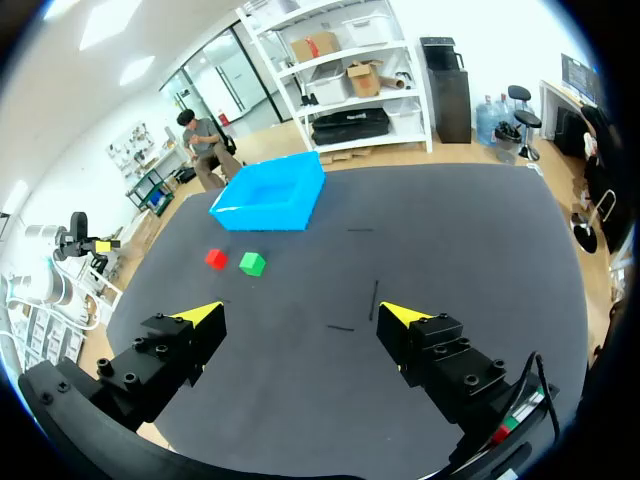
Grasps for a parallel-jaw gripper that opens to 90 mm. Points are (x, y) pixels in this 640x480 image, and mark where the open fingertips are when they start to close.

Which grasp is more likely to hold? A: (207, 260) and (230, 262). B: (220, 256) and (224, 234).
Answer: A

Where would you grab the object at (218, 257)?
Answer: [[210, 271], [227, 251]]

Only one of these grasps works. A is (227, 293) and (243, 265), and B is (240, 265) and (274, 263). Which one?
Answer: B

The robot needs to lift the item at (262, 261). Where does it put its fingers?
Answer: [[246, 281], [262, 253]]

